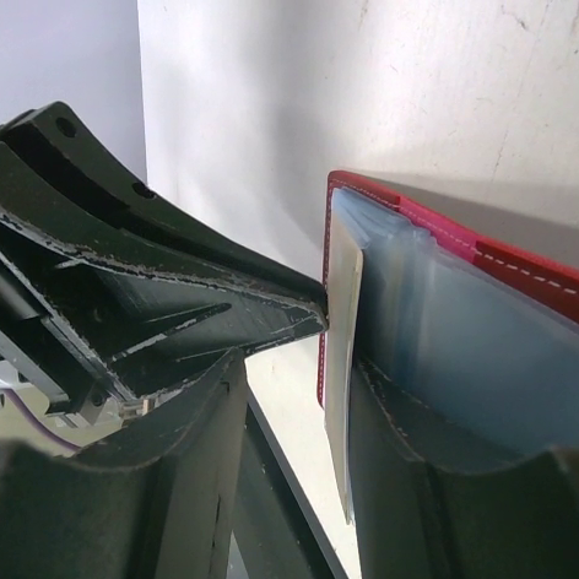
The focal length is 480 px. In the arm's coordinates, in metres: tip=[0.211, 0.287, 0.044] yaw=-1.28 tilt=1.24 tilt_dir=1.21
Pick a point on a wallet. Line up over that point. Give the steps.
Wallet: at (503, 391)
Going straight down, the gripper lands at: (390, 341)
Gap right in the image ≈ 0.057 m
Gap up in the image ≈ 0.008 m (as if seen from straight overhead; perspective puts the point's pixel below the landing spot)
Image right, in the arm's axes = (cos(yaw), sin(yaw)) = (cos(-1.28), sin(-1.28)) = (0.287, -0.958)
Image up, in the arm's axes = (-sin(yaw), cos(yaw)) = (0.958, 0.287)
Move = gap right × image right + gap up × image up = 0.057 × (0.287, -0.958) + 0.008 × (0.958, 0.287) = (0.024, -0.052) m
Target = tip + move = (0.211, 0.287) + (0.024, -0.052) = (0.235, 0.235) m
Distance to move = √(0.024² + (-0.052)²) = 0.057 m
Lined up before moving (within 0.02 m)? 0.057 ≥ 0.02, so no
